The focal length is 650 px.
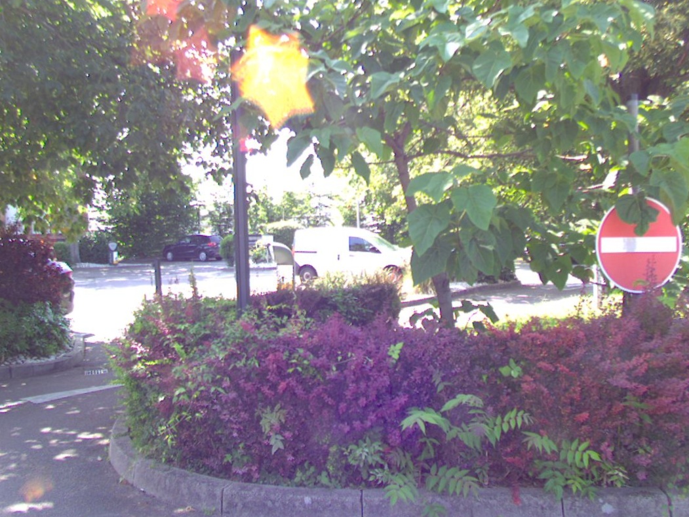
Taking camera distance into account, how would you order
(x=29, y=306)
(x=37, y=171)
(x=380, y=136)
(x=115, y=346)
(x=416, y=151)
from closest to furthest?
(x=380, y=136)
(x=416, y=151)
(x=37, y=171)
(x=29, y=306)
(x=115, y=346)

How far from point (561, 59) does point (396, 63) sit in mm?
858

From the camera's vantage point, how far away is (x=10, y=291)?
9.38 m

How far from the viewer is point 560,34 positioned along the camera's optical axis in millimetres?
3362

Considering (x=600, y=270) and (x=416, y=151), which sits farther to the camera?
(x=416, y=151)

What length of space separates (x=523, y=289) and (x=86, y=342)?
1186 centimetres

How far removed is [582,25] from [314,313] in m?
4.43

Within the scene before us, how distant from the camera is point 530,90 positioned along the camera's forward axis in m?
4.10

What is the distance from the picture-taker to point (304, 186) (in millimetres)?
43543

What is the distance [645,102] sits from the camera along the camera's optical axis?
474 centimetres

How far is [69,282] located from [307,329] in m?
5.11

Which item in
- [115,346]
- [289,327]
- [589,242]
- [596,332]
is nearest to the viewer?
[589,242]

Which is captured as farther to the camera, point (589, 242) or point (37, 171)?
point (37, 171)

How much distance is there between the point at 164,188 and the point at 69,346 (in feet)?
11.7

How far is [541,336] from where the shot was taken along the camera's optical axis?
8213 millimetres

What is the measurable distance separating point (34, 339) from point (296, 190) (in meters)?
35.0

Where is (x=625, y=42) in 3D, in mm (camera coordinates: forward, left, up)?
(3469, -1450, 1089)

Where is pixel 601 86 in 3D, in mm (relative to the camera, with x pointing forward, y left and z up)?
(3677, -1404, 924)

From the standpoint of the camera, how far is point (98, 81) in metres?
6.35

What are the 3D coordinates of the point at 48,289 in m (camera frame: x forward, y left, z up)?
(10.05, 4.69, -0.47)

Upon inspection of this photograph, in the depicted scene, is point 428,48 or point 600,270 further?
point 600,270

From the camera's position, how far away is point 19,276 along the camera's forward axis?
9399mm

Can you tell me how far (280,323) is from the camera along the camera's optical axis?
674cm
